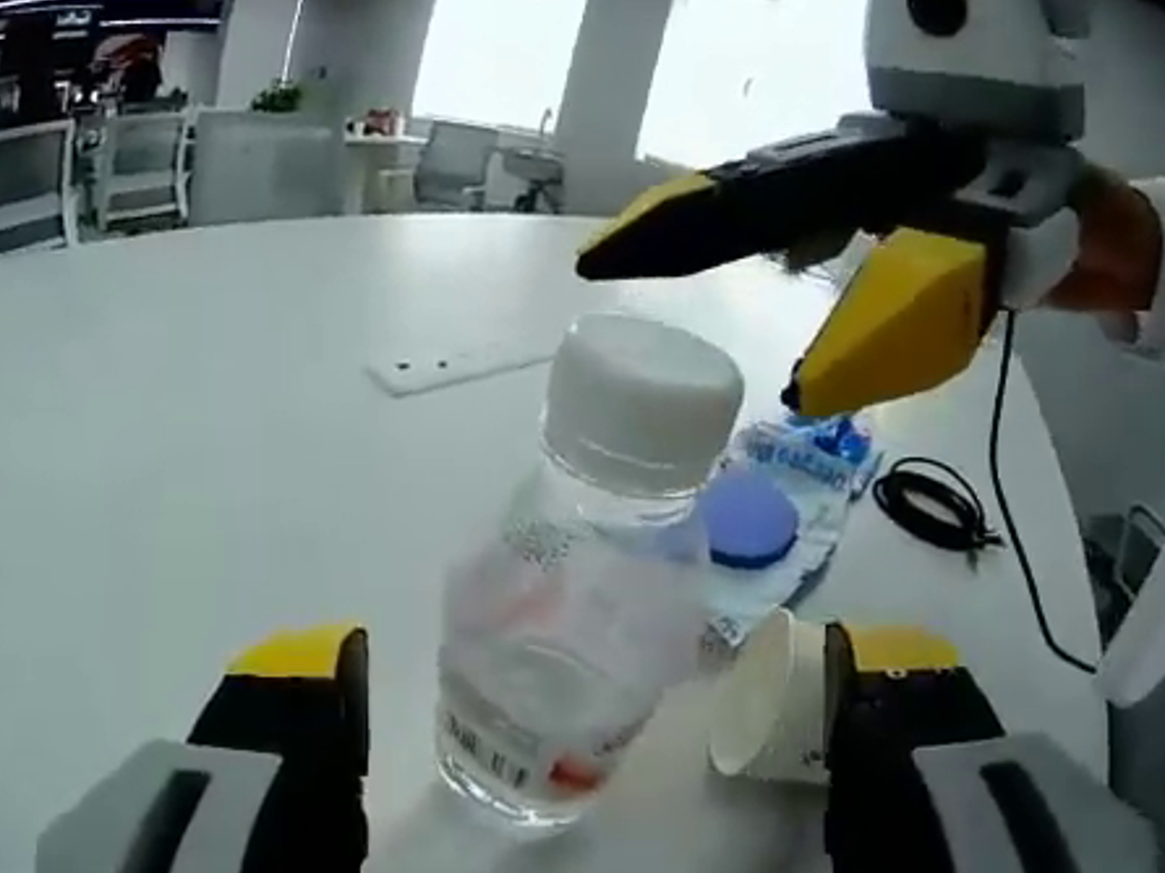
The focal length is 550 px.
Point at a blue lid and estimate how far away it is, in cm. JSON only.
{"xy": [750, 518], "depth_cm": 33.4}
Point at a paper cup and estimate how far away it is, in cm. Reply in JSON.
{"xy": [769, 714], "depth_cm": 16.6}
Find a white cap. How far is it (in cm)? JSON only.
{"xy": [641, 395], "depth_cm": 8.1}
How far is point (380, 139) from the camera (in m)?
3.02
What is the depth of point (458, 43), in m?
3.60
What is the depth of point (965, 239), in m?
0.09
